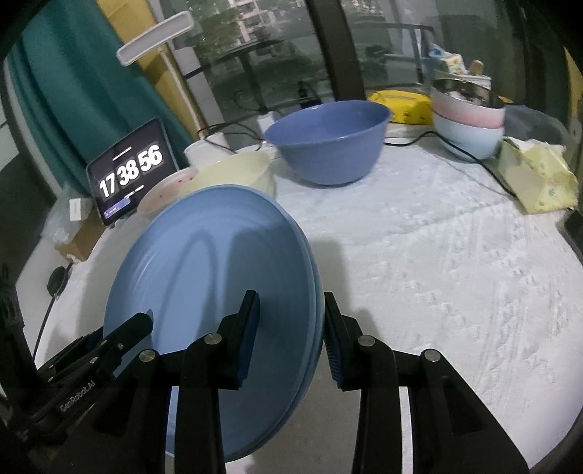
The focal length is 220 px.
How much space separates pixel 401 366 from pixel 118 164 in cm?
59.3

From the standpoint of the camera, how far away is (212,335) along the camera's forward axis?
0.251 feet

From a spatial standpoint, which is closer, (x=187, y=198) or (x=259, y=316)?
(x=259, y=316)

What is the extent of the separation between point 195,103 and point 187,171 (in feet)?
0.630

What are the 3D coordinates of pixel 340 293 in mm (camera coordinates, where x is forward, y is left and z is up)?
(177, -42, -45)

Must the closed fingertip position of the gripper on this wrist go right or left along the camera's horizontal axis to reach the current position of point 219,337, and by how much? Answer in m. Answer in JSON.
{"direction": "left", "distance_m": 0.027}

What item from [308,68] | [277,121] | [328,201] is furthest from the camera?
[308,68]

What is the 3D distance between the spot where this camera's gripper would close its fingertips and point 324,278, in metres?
0.071

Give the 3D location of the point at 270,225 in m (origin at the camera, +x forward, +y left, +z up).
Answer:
(0.142, 0.012, 0.008)

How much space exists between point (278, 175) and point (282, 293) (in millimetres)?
262

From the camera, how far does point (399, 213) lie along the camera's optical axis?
0.712 feet

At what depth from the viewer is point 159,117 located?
0.388m

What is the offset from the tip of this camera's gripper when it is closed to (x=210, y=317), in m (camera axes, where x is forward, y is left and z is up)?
(0.010, 0.054, -0.017)

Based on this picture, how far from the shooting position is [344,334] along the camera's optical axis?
0.081m

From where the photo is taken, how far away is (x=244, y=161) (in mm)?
293

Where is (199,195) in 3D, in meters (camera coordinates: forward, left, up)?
(0.174, 0.074, 0.035)

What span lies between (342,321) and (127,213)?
528 mm

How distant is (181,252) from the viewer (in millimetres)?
175

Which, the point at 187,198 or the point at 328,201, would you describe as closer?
the point at 187,198

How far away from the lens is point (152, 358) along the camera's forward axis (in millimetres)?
61

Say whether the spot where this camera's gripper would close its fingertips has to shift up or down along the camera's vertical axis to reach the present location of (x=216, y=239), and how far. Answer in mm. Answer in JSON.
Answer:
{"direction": "up", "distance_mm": 36}

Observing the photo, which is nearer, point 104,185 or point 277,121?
point 277,121

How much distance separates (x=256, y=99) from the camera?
20.16 inches

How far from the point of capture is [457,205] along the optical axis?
19.6cm

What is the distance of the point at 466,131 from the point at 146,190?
0.588 meters

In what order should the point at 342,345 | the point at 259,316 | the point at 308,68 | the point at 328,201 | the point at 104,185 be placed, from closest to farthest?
the point at 342,345 → the point at 259,316 → the point at 328,201 → the point at 104,185 → the point at 308,68

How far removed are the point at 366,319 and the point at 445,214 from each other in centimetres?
14.1
